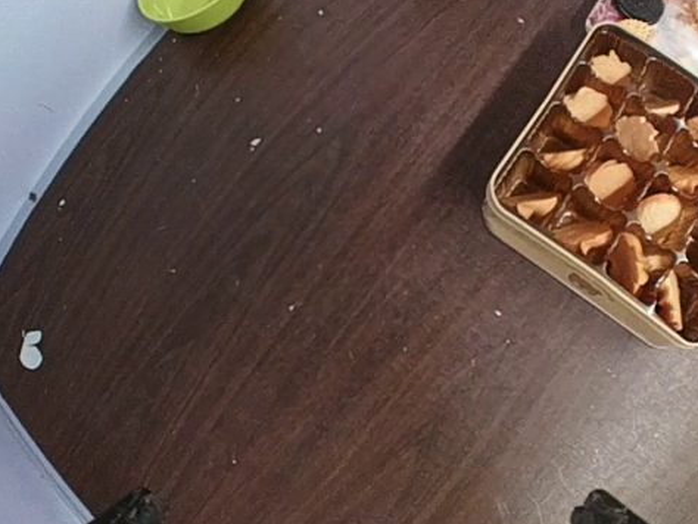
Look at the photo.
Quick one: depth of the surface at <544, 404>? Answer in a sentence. The depth is 12.7 inches.
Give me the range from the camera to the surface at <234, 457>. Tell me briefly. Estimated at 14.2 inches.
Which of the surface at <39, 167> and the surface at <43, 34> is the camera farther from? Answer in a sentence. The surface at <39, 167> is further away.
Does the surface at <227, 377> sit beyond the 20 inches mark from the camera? no
